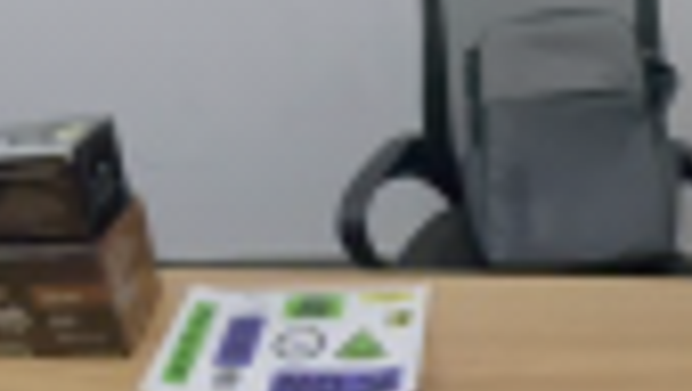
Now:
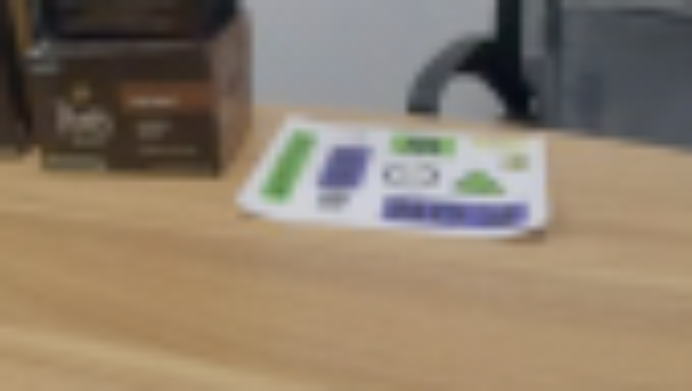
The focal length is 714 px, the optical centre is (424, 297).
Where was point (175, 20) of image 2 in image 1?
[65, 226]
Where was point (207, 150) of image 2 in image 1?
[114, 337]
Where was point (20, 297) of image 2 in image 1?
out of view
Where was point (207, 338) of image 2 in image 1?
out of view
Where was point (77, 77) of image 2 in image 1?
out of view
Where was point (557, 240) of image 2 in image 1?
out of view
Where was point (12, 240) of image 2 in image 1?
out of view
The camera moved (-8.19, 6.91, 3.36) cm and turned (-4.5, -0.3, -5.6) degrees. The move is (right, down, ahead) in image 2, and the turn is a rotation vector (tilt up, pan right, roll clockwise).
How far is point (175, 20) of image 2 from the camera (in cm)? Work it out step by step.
In image 1: (65, 226)
Lens distortion: too large to triangulate
Estimated depth ≈ 41.7 cm
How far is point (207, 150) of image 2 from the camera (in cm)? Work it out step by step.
In image 1: (114, 337)
Lens distortion: too large to triangulate
Estimated depth ≈ 47.2 cm
